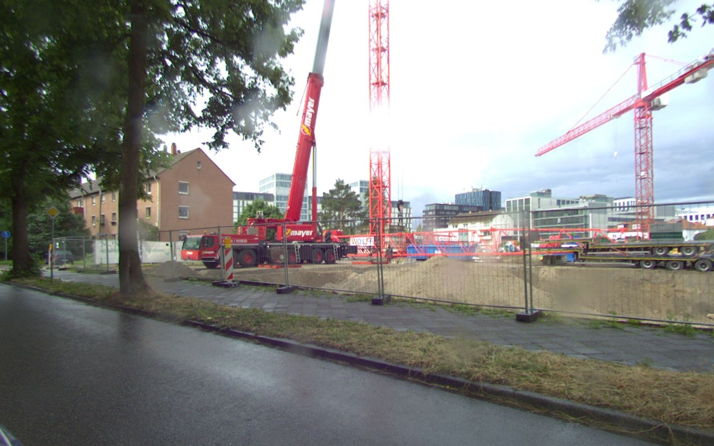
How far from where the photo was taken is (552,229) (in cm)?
3526

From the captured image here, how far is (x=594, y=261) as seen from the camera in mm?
32025

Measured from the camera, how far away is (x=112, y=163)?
65.0 feet

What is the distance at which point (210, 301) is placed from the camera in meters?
10.5

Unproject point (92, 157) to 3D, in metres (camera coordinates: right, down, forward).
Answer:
(-12.60, -3.01, 20.03)

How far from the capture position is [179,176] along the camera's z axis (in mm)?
48000

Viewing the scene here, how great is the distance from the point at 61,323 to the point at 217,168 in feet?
150

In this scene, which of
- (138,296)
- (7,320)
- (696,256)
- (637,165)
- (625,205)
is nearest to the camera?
(625,205)

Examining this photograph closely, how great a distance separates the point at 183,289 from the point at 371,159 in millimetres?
45299

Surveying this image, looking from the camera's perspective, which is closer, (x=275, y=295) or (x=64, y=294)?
(x=275, y=295)

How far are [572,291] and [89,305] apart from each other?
26925 mm

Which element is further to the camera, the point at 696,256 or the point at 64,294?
the point at 696,256

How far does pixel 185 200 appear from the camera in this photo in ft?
159

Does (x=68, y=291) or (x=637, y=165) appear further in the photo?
(x=637, y=165)

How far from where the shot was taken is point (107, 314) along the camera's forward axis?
9786 mm

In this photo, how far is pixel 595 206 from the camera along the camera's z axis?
7228 millimetres

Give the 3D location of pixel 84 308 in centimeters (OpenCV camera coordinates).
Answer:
(-699, 212, 1068)

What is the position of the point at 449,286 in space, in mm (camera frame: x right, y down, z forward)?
(4774, 3166, 21963)

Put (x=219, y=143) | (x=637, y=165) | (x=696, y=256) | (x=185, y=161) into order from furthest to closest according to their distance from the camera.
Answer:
(x=637, y=165)
(x=185, y=161)
(x=696, y=256)
(x=219, y=143)

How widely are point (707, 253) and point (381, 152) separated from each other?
3483 cm

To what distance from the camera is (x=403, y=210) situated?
41.4m

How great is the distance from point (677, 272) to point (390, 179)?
35.2 metres

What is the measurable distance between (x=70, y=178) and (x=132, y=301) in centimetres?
1420
